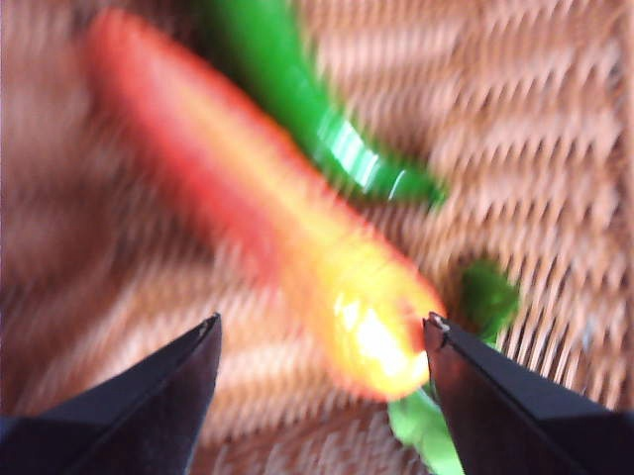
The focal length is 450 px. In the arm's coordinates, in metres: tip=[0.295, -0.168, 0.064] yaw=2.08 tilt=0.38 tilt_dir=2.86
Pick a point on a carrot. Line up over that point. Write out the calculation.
Carrot: pixel (297, 238)
Spot straight below the gripper: (289, 302)
Offset right in the picture ≈ -0.005 m
Offset up in the picture ≈ 0.028 m
Picture right, in the arm's axes = (cos(yaw), sin(yaw)) = (cos(2.08), sin(2.08)) = (-0.487, 0.873)
Picture up, in the arm's axes = (-sin(yaw), cos(yaw)) = (-0.873, -0.487)
Move = offset right × picture right + offset up × picture up = -0.005 × (-0.487, 0.873) + 0.028 × (-0.873, -0.487) = (-0.022, -0.018) m
New position = tip + move = (0.295, -0.168) + (-0.022, -0.018) = (0.273, -0.186) m
Length of the move = √((-0.022)² + (-0.018)²) = 0.028 m
Lined up before moving (within 0.02 m)? 0.028 ≥ 0.02, so no
